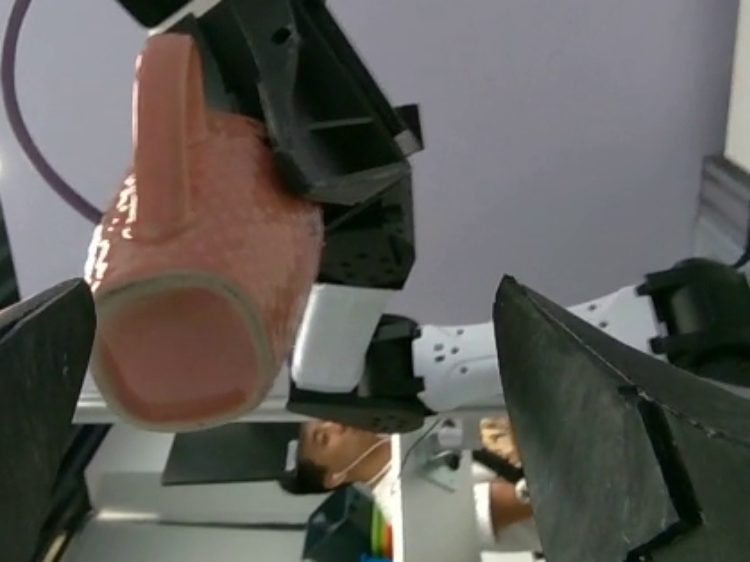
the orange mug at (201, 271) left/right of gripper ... Left
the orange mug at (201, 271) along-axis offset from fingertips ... 0.006 m
